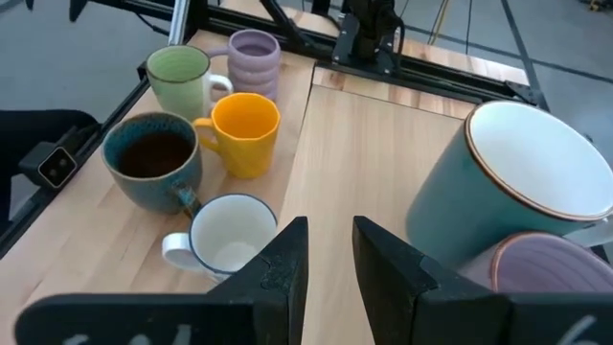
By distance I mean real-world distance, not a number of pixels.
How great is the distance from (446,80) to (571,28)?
137.19 inches

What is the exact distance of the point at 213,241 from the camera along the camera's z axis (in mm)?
300

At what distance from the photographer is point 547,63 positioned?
2.556 m

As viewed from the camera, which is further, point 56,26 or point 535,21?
point 535,21

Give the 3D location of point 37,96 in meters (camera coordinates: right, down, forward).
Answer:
(-1.366, -0.400, 1.576)

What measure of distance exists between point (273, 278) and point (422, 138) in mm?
334

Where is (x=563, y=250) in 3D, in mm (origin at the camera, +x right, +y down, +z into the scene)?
(154, 45, 183)

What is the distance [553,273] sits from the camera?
19.5cm

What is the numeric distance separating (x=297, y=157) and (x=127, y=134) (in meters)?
0.206

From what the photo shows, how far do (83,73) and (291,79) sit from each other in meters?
1.671

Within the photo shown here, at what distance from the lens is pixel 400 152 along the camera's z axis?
339 mm

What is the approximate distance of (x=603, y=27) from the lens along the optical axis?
3.109m

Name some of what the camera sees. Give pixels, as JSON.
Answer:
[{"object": "pale green mug", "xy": [180, 78]}]

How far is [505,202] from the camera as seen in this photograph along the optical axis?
0.183 meters

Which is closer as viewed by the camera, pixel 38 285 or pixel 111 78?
pixel 38 285

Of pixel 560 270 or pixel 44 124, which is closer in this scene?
pixel 560 270

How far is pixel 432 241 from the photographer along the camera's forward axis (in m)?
0.251

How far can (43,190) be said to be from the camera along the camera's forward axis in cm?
39.8
